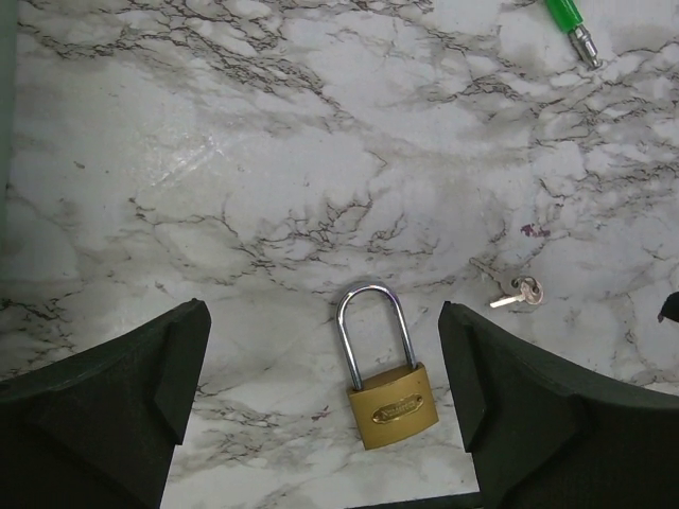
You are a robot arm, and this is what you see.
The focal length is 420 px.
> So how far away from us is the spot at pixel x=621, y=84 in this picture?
It's 30.5 cm away.
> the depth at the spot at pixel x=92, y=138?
About 23.6 cm.
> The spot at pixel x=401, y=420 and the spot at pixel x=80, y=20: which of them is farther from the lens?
It's the spot at pixel x=401, y=420.
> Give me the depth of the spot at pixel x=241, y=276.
It's about 26.5 cm away.
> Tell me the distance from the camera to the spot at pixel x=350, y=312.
Depth: 28.5 cm.
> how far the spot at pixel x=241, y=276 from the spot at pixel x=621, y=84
30.8 cm or so.
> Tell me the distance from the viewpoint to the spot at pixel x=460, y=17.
27.3 cm.
